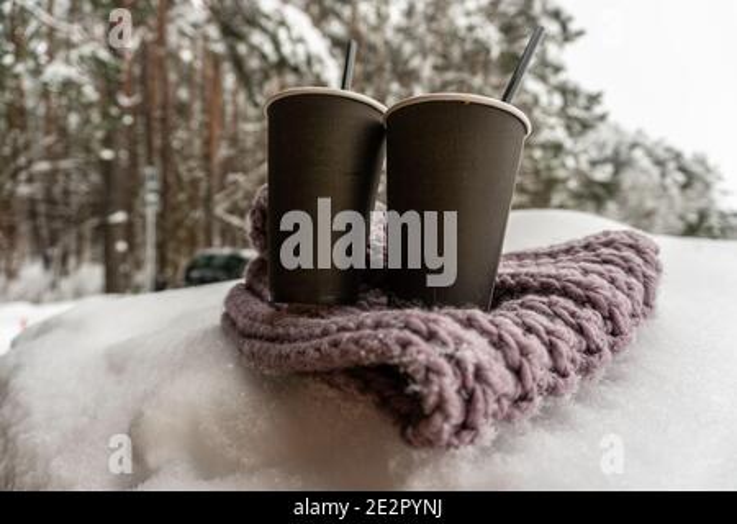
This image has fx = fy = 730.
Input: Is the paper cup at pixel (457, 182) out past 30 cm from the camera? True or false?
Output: True
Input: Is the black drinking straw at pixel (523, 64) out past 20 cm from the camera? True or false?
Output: True
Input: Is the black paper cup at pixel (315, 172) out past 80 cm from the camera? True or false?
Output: False
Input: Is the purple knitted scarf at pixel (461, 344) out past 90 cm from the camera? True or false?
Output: False
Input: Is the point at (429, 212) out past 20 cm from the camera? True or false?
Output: True
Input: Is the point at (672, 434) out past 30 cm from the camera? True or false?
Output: True
